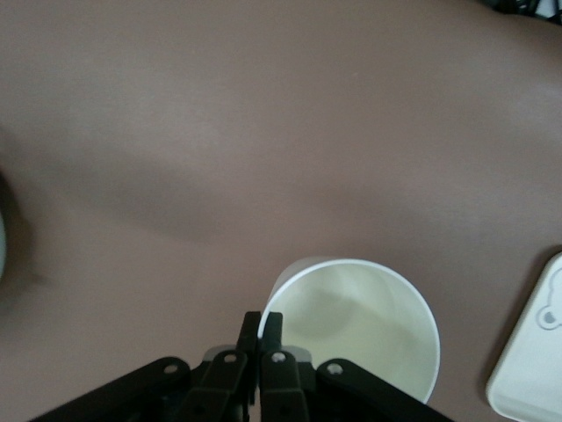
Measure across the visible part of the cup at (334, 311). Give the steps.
Physical span ≈ 7.2 cm
Opposite edges: (272, 291), (439, 345)
Span in the image = √((439 - 272)² + (345 - 291)²) = 176 px
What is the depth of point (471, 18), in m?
0.357
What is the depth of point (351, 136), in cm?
37.6
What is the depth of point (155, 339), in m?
0.413
